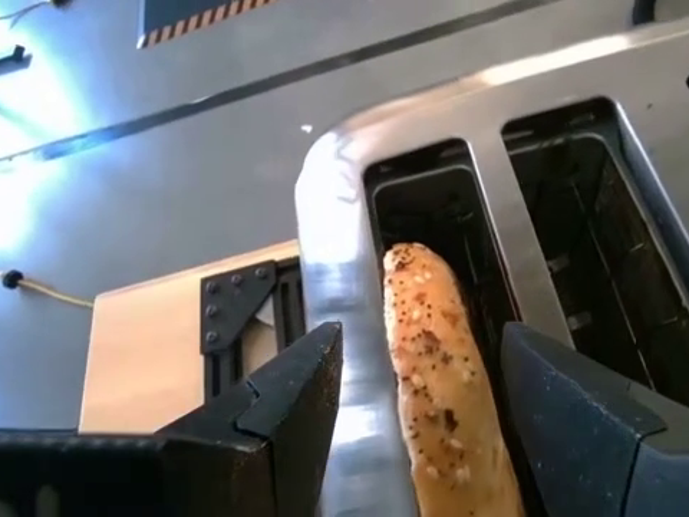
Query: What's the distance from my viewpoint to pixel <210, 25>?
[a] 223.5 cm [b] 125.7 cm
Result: [a] 223.5 cm
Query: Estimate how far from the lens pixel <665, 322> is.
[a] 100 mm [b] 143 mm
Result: [b] 143 mm
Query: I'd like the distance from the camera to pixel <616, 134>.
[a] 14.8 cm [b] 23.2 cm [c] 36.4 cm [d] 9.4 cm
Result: [a] 14.8 cm
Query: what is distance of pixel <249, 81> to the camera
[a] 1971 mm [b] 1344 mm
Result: [a] 1971 mm
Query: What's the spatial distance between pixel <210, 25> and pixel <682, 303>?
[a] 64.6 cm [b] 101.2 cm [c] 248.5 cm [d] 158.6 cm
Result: [c] 248.5 cm
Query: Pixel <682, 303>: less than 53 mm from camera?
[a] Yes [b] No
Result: [b] No
